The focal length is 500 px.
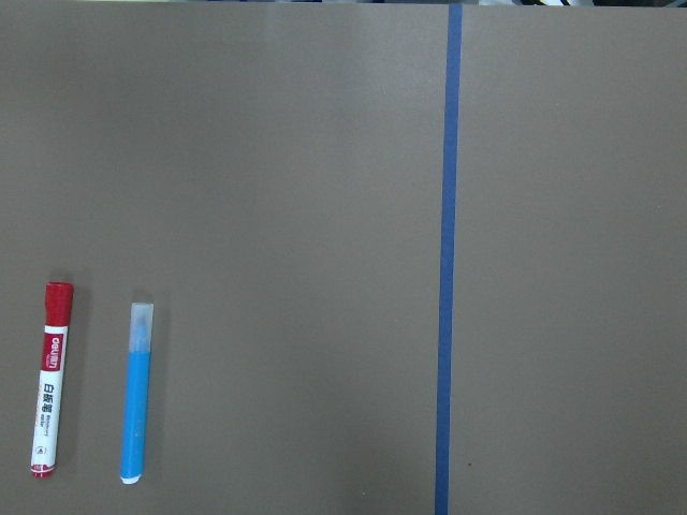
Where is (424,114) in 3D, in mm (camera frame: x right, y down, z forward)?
(60, -106, 369)

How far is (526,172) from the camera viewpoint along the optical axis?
1.217 ft

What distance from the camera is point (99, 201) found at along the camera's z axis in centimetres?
36.8

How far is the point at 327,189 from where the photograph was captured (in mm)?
370

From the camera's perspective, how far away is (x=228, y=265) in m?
0.37

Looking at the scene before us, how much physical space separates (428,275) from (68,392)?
0.936 feet

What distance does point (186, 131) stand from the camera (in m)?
0.37

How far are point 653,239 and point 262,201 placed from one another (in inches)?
11.64

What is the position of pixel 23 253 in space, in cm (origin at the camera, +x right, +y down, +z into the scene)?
(-23.9, -0.2, 36.9)

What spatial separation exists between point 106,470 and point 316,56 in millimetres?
349

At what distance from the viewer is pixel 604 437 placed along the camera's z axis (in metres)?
0.38

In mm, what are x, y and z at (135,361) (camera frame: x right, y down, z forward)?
(-152, 77, 361)

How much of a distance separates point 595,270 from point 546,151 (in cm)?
9.7

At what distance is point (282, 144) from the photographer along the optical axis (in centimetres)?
36.8

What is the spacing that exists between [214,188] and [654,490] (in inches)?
16.05

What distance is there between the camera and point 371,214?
37.1 centimetres

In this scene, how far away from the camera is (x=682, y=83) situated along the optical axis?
0.37 metres

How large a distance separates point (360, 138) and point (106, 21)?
0.675 ft
